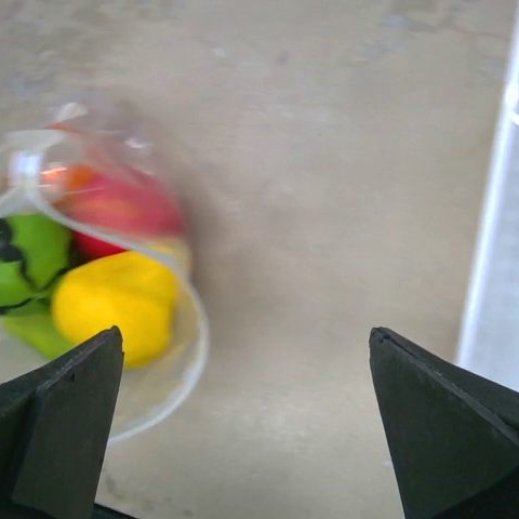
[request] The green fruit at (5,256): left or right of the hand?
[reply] Left, that's it.
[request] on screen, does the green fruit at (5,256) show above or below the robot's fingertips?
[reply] In the picture, the green fruit at (5,256) is above the robot's fingertips.
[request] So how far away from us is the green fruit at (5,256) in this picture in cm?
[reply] Depth: 27.2cm.
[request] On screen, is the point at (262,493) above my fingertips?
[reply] No.
